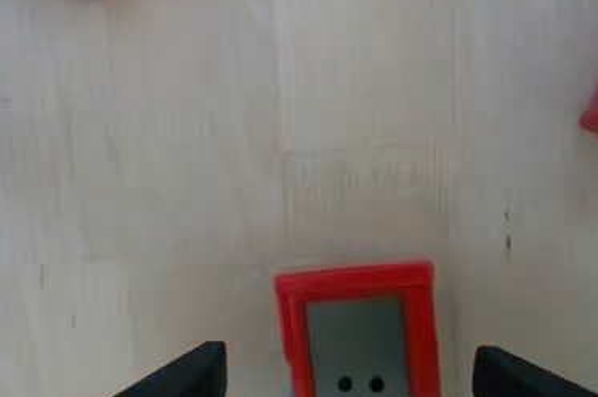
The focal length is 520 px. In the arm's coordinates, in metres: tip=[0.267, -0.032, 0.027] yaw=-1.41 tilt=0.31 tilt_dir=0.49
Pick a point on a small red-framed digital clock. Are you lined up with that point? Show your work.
Small red-framed digital clock: pixel (363, 396)
Where the gripper would land: (348, 358)
Error right in the picture ≈ 0.003 m
Error up in the picture ≈ -0.009 m
Picture right, in the arm's axes = (cos(yaw), sin(yaw)) = (cos(-1.41), sin(-1.41)) = (0.160, -0.987)
Picture up, in the arm's axes = (-sin(yaw), cos(yaw)) = (0.987, 0.160)
Move = error right * picture right + error up * picture up = 0.003 * (0.160, -0.987) + (-0.009) * (0.987, 0.160) = (-0.008, -0.004) m
Target = tip + move = (0.267, -0.032) + (-0.008, -0.004) = (0.259, -0.036) m
Length of the move = sqrt((-0.008)^2 + (-0.004)^2) = 0.009 m
Lined up (within 0.02 m)? 0.009 < 0.02, so yes
